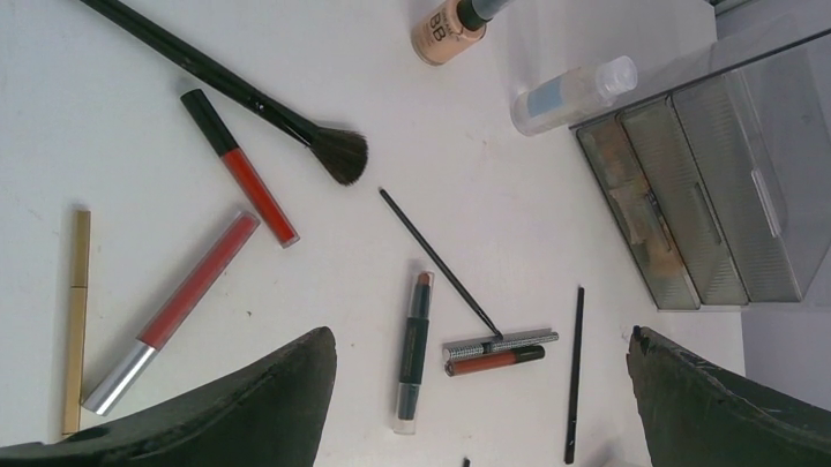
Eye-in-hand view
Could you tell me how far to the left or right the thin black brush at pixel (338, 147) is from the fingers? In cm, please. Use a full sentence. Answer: The lateral shift required before the jaws line up with the thin black brush at pixel (338, 147) is 9.8 cm to the left.
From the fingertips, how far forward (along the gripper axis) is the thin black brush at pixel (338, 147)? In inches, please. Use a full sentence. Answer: Measured along the approach axis, the fingertips are short of the thin black brush at pixel (338, 147) by 8.0 in.
